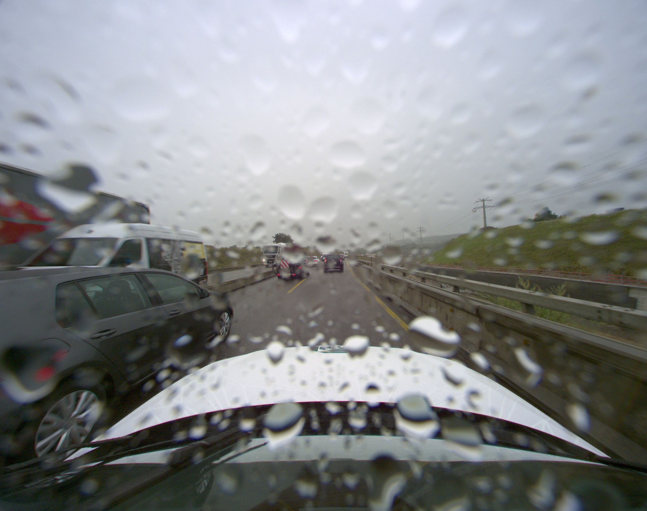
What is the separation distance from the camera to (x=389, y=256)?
1663 centimetres

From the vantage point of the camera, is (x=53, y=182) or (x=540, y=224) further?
(x=540, y=224)

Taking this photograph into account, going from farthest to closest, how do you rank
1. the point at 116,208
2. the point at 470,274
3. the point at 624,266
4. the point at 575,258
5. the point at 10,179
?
the point at 470,274 > the point at 575,258 > the point at 624,266 > the point at 116,208 > the point at 10,179

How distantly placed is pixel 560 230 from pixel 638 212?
13.3 meters

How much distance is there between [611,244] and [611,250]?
289cm

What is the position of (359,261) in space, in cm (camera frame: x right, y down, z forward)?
(219, 52, 1706)

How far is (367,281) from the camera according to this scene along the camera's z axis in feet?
55.5

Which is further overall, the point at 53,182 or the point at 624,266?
the point at 624,266

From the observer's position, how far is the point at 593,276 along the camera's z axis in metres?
36.4

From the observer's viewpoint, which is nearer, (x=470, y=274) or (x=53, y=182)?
(x=53, y=182)

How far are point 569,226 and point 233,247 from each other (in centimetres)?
8603

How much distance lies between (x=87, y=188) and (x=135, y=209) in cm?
213

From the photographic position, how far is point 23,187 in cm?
654

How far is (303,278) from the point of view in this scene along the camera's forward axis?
14622 mm

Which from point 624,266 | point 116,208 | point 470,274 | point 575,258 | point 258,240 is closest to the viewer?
point 116,208

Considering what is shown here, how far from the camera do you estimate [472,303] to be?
3753mm

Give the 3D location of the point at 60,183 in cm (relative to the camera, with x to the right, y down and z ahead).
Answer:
(-820, -214, 742)

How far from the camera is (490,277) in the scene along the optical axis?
64700mm

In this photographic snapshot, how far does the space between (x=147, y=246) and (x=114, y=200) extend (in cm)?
382

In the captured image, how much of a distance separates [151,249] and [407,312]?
7600 mm

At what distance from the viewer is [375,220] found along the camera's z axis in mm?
16792

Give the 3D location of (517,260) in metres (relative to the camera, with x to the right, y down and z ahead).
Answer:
(48.90, 1.63, 62.56)

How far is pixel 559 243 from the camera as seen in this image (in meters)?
55.6
